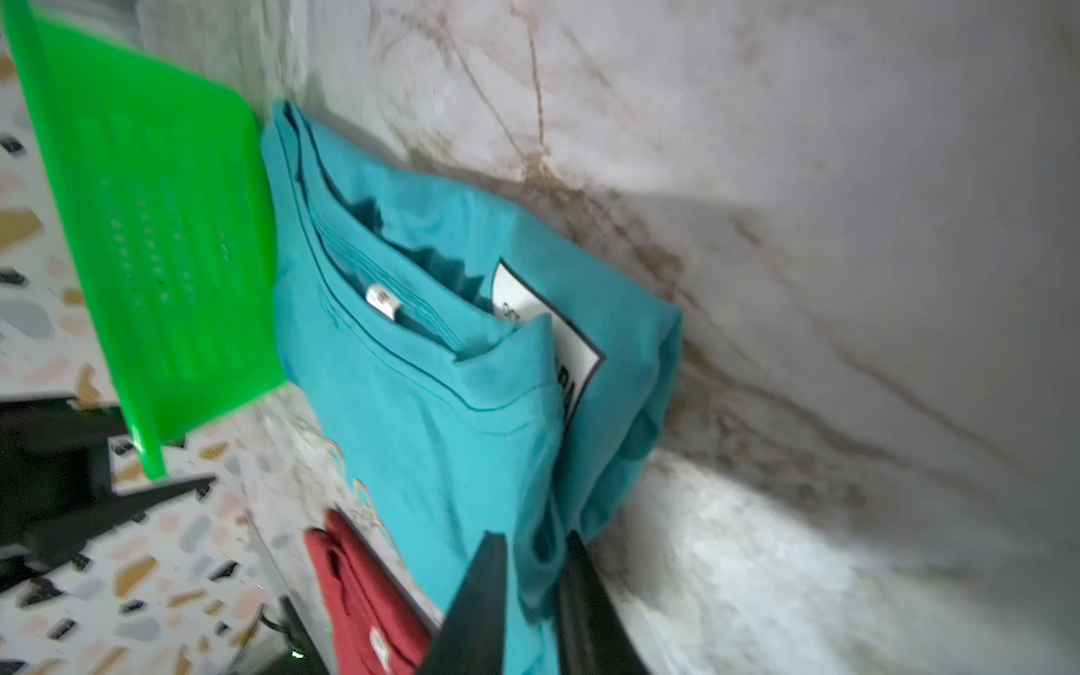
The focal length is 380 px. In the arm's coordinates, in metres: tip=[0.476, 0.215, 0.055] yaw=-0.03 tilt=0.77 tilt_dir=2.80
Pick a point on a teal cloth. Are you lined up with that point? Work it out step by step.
Teal cloth: at (489, 406)
Going straight down, the gripper lands at: (585, 506)
Gap right in the image ~ -0.034 m
Gap up in the image ~ 0.022 m
Image right, in the arm's axes = (cos(yaw), sin(yaw)) = (cos(-0.03), sin(-0.03)) = (1.000, -0.030)
Image up, in the arm's axes = (-sin(yaw), cos(yaw)) = (0.030, 1.000)
Move = gap right * image right + gap up * image up = -0.034 * (1.000, -0.030) + 0.022 * (0.030, 1.000) = (-0.033, 0.023) m
New position = tip + move = (0.476, 0.215) + (-0.033, 0.023) = (0.443, 0.238) m
Length of the move = sqrt((-0.033)**2 + 0.023**2) = 0.040 m
Lined up (within 0.02 m)? 0.040 >= 0.02, so no
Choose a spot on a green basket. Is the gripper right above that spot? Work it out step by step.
Green basket: at (148, 136)
Going straight down, the gripper lands at: (585, 506)
Gap right in the image ~ -0.239 m
Gap up in the image ~ 0.116 m
Image right, in the arm's axes = (cos(yaw), sin(yaw)) = (cos(-0.03), sin(-0.03)) = (1.000, -0.030)
Image up, in the arm's axes = (-sin(yaw), cos(yaw)) = (0.030, 1.000)
Move = gap right * image right + gap up * image up = -0.239 * (1.000, -0.030) + 0.116 * (0.030, 1.000) = (-0.236, 0.123) m
New position = tip + move = (0.476, 0.215) + (-0.236, 0.123) = (0.240, 0.338) m
Length of the move = sqrt((-0.236)**2 + 0.123**2) = 0.266 m
Lined up (within 0.02 m)? 0.266 >= 0.02, so no
